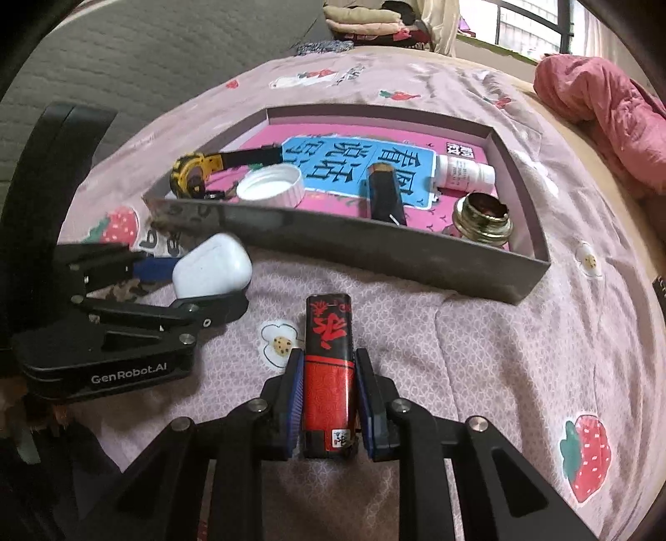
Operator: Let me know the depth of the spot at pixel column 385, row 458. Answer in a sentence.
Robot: That's 2.6 inches.
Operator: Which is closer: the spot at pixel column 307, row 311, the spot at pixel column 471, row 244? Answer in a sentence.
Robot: The spot at pixel column 471, row 244 sits closer.
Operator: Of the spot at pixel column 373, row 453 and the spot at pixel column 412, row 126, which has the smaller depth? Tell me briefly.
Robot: Should be the spot at pixel column 373, row 453.
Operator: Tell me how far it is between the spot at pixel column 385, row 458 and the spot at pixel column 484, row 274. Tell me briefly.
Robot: Just about 3.9 inches.
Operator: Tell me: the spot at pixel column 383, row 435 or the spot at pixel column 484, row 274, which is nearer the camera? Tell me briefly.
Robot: The spot at pixel column 383, row 435.
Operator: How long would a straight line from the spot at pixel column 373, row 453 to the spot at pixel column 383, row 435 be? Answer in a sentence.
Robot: It's about 0.3 inches.
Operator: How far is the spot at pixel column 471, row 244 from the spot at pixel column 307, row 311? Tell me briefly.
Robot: Best guess: 3.4 inches.
